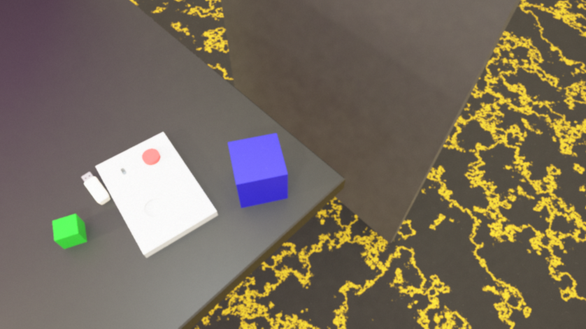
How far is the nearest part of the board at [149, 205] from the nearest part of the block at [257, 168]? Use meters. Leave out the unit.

0.030

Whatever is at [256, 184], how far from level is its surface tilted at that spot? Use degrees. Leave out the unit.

90

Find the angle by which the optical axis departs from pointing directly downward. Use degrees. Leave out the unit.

32

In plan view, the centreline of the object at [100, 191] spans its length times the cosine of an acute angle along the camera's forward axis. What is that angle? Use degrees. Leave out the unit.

42

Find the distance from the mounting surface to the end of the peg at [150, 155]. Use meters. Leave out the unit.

0.006

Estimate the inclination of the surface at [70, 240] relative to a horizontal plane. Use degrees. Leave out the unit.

90

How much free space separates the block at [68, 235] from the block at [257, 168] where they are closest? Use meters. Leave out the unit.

0.185

